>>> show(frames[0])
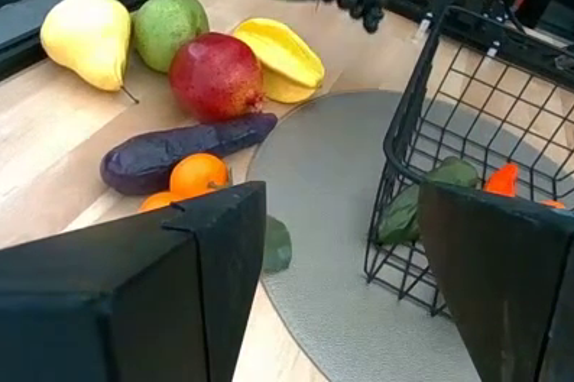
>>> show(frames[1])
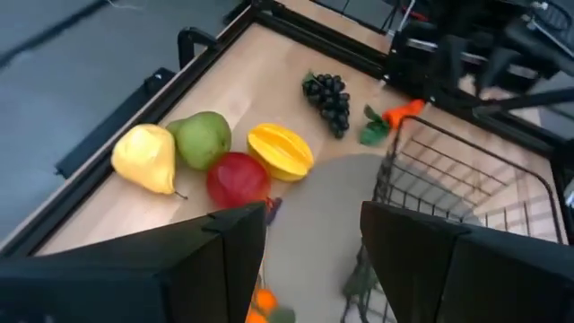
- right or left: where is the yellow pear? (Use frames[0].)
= left
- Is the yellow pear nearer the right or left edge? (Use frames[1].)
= left
